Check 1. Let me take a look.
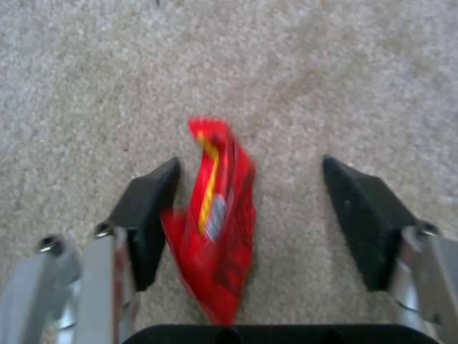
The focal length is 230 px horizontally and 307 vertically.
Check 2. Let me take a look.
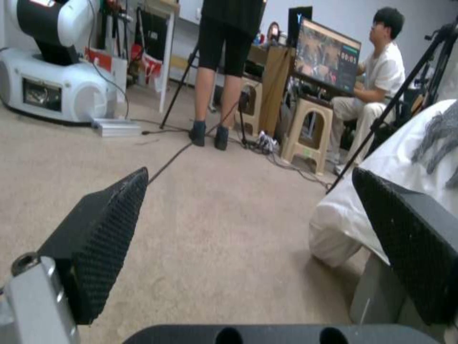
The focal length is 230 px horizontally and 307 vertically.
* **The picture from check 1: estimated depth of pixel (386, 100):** 14.0 centimetres.
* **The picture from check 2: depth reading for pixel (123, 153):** 117.0 centimetres.
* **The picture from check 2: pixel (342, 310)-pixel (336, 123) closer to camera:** Pixel (342, 310).
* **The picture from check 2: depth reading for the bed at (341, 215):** 64.1 centimetres.
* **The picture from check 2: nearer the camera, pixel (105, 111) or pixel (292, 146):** Pixel (105, 111).
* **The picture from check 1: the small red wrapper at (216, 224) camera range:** 10.0 centimetres.
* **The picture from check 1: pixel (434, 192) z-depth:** 13.4 centimetres.
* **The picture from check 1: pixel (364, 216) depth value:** 9.3 centimetres.
